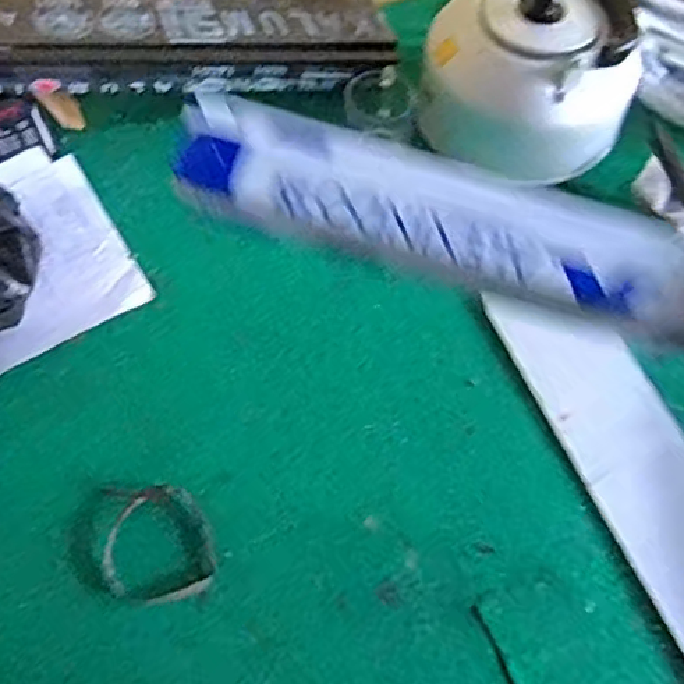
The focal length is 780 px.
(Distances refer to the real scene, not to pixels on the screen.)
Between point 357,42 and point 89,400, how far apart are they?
503mm

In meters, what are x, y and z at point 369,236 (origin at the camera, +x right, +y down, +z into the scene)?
(0.015, -0.064, 0.455)

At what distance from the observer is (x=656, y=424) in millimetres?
723

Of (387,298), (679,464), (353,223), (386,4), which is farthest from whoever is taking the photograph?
(386,4)

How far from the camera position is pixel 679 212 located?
812mm

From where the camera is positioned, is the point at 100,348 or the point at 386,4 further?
the point at 386,4

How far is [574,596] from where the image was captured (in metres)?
0.67

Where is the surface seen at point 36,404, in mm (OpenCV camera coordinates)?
(-289, 56, 729)

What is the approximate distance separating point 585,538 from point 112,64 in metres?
0.63

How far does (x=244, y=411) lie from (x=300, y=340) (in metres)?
0.09

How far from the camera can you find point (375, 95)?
33.67 inches

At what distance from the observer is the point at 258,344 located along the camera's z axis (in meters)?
0.76

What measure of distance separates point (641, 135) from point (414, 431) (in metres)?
0.44

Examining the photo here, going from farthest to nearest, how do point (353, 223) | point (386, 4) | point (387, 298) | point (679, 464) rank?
point (386, 4) → point (387, 298) → point (679, 464) → point (353, 223)

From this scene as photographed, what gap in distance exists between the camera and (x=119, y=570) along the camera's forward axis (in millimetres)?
661

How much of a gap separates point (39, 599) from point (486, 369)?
1.436 feet

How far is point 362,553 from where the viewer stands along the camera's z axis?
0.68 meters

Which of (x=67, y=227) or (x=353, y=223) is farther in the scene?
(x=67, y=227)

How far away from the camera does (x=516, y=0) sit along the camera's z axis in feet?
2.50

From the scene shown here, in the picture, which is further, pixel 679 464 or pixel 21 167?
pixel 21 167

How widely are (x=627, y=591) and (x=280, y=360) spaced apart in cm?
35.1

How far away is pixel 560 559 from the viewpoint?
682 mm

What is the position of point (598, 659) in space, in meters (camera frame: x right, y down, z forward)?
(0.195, 0.240, 0.650)
